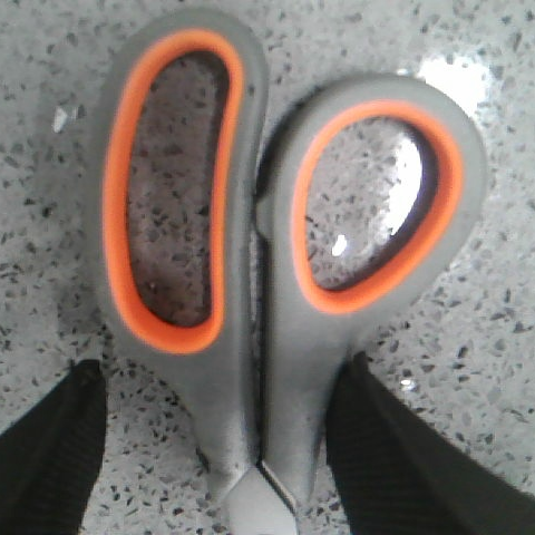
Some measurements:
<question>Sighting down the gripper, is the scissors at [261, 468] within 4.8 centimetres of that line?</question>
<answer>yes</answer>
